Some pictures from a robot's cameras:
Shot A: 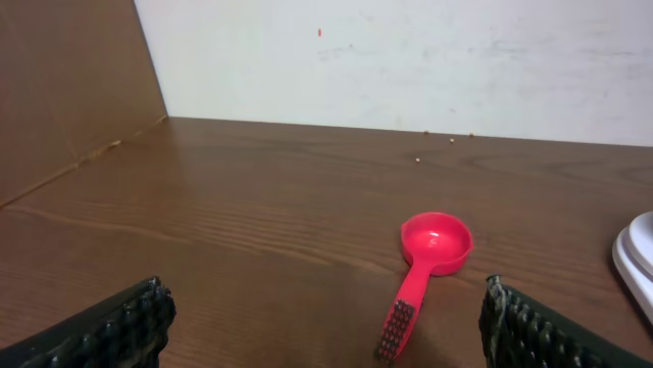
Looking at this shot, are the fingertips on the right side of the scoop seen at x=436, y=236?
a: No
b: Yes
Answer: a
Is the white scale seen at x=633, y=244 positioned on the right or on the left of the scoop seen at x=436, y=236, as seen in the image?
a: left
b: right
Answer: b
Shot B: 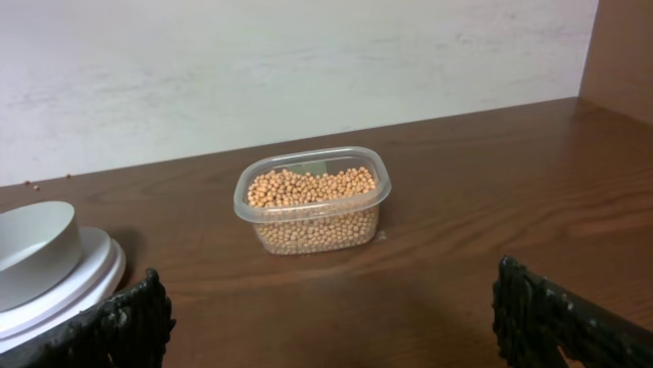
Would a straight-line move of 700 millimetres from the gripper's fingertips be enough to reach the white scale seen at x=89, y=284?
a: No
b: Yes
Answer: b
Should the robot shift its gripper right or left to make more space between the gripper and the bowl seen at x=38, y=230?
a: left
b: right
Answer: b
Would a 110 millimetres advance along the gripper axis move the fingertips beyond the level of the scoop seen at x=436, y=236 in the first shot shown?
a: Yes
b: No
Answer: b
